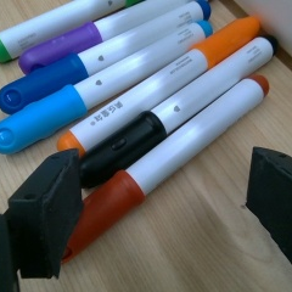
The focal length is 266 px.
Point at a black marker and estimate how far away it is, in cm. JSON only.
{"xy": [128, 146], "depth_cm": 11.9}
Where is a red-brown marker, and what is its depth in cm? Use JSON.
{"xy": [170, 169], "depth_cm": 11.8}
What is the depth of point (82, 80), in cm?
13.9
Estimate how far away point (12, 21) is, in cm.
17.4
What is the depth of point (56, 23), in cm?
15.6
